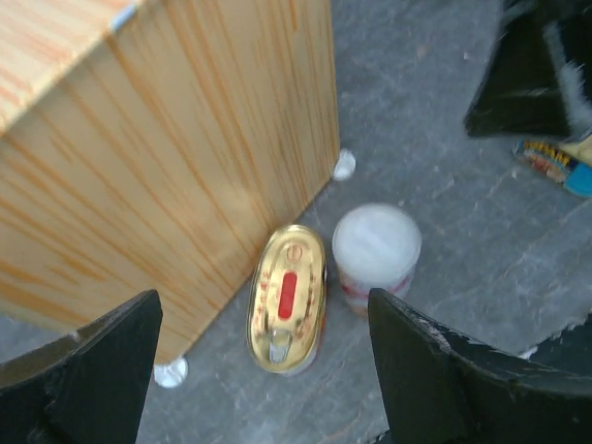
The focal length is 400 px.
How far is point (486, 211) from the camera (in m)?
0.423
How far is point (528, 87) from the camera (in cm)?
19.2
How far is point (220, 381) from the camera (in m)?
0.412
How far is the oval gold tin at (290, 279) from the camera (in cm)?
39.7
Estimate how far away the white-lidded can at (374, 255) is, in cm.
30.2
